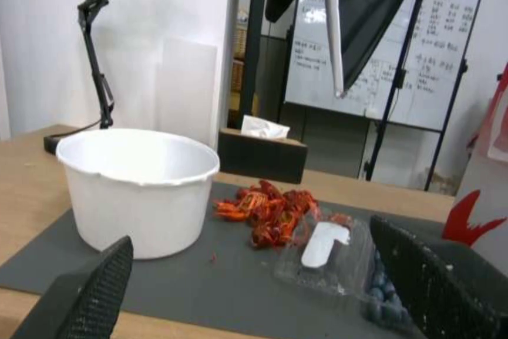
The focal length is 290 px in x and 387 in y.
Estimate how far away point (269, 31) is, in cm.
253.8
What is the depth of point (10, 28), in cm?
80.6
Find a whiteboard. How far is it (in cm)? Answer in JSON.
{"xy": [446, 17], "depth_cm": 233.7}
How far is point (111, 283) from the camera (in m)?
0.099
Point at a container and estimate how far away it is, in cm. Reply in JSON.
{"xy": [138, 183], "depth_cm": 32.1}
